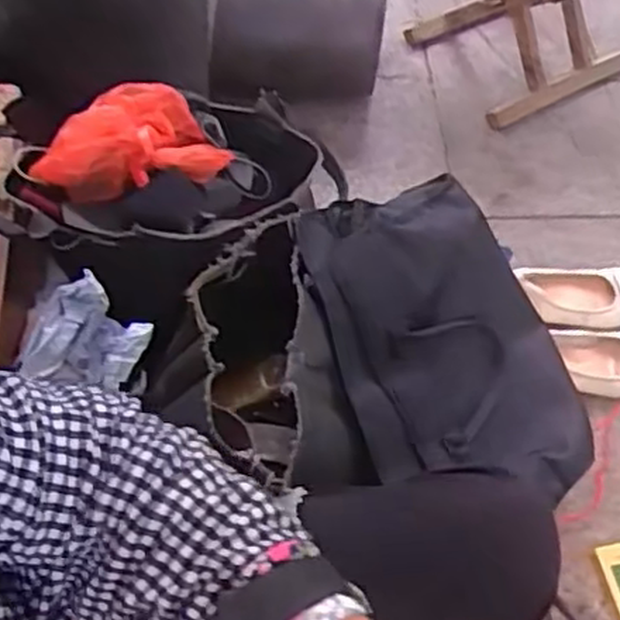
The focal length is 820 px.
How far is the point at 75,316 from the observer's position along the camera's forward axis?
2.722 feet

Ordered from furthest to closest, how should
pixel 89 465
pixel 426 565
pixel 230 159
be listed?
pixel 230 159 → pixel 426 565 → pixel 89 465

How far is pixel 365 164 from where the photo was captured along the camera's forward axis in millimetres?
1287

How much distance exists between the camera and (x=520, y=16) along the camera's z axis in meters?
1.188

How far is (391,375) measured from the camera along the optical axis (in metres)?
0.855

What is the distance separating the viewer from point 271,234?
2.786 feet

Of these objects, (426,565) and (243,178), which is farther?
(243,178)

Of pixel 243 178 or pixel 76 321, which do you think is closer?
pixel 76 321

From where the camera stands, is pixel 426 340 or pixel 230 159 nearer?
pixel 426 340

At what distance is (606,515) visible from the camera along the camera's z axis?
3.041 ft

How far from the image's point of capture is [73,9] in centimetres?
105.2

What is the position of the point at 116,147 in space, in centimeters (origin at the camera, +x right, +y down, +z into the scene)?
(-20.7, -17.4, 88.6)

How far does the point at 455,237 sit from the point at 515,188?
1.184ft

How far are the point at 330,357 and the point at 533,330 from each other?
25.4 cm

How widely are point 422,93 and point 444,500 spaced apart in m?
1.015

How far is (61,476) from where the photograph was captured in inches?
13.26

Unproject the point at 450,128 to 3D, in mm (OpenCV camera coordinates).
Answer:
(223, -287, 1301)

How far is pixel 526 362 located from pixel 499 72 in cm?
70.0

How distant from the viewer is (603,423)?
3.197 ft

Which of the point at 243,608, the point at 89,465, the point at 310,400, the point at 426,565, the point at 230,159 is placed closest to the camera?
the point at 243,608

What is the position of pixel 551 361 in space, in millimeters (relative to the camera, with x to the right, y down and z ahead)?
(271, 58, 906)

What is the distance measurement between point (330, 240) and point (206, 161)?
198mm

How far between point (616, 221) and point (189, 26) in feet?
2.137
